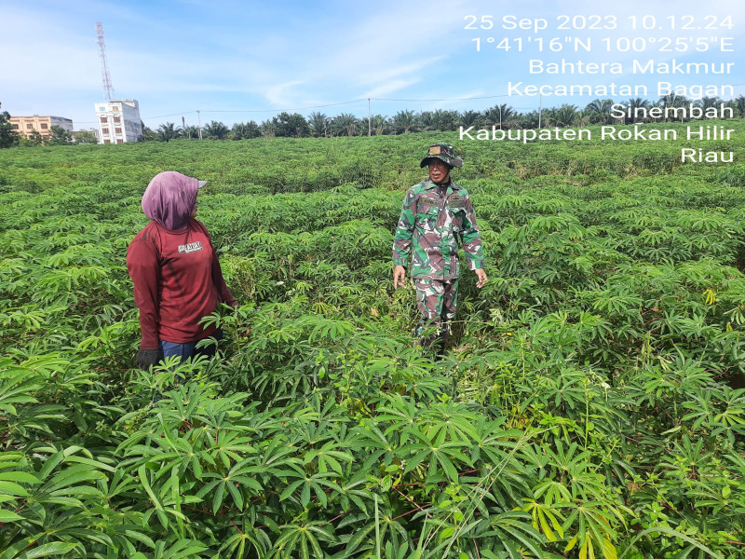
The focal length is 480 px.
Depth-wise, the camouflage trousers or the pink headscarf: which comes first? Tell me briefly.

The pink headscarf, it seems.

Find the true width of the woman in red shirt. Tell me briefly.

It measures about 0.46 m.

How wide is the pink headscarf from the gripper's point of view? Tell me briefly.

I'd say 0.26 m.

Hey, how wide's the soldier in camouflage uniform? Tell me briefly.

It measures about 0.62 m.

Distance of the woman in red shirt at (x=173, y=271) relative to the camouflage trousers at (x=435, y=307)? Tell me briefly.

Best guess: 1.70 m.

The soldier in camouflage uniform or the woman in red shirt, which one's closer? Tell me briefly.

The woman in red shirt is nearer.

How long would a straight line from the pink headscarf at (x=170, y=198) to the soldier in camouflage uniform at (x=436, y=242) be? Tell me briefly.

approx 1.74 m

